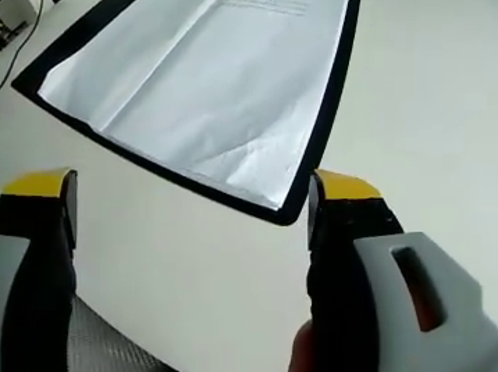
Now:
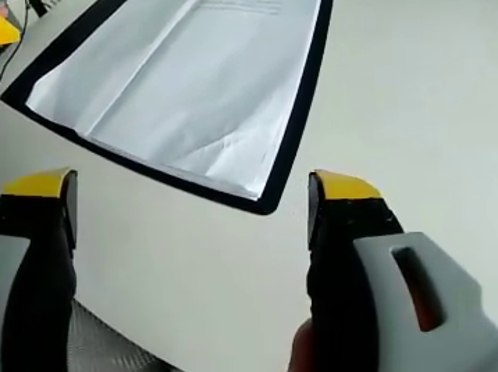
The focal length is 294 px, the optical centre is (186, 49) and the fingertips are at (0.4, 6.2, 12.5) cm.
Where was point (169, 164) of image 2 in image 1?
[188, 168]
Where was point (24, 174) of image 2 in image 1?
[25, 171]
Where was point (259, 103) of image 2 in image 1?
[283, 110]
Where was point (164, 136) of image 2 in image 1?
[184, 138]
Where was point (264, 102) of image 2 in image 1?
[289, 108]
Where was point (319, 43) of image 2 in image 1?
[345, 49]
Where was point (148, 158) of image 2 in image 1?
[166, 160]
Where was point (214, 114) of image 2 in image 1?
[237, 118]
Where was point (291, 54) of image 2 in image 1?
[316, 59]
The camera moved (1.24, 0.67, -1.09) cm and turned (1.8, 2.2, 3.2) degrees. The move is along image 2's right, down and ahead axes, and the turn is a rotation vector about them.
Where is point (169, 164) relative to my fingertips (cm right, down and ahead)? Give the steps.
Match in image 1: (188, 168)
Lens distortion: too large to triangulate
Estimated depth ~ 23.1 cm
Right of the camera ~ -1.5 cm
Down from the camera ~ 9.6 cm
From the fingertips = (right, down, depth) - fingertips = (-1.5, 9.6, 23.1) - (0.4, 6.2, 12.5) = (-1.9, 3.4, 10.6) cm
Between the fingers? no
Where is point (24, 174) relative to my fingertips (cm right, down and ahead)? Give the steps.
Match in image 1: (25, 171)
Lens distortion: too large to triangulate
Estimated depth ~ 28.6 cm
Right of the camera ~ -19.2 cm
Down from the camera ~ 14.8 cm
From the fingertips = (right, down, depth) - fingertips = (-19.2, 14.8, 28.6) - (0.4, 6.2, 12.5) = (-19.6, 8.6, 16.1) cm
Between the fingers? no
